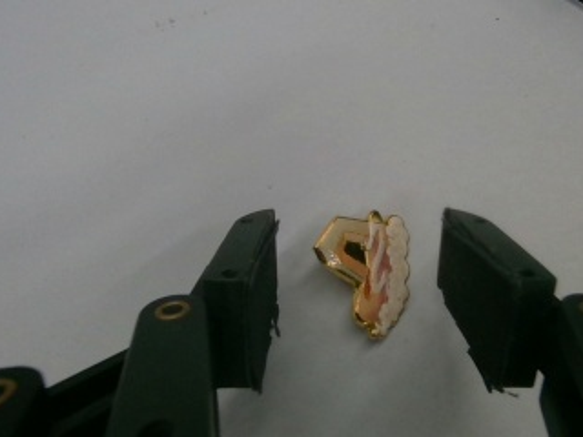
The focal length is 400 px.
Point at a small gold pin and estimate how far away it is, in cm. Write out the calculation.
Pixel: (361, 246)
Edge pixels: (347, 217), (402, 309)
Apparent size = sqrt((402 - 347)**2 + (309 - 217)**2) = 107 px
Real size ~ 3.1 cm
Distance = focal length * real size / apparent size = 400 * 3.1 / 107 = 11.6 cm
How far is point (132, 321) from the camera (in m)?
0.112
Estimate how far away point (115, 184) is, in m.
0.132
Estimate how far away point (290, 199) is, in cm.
13.3
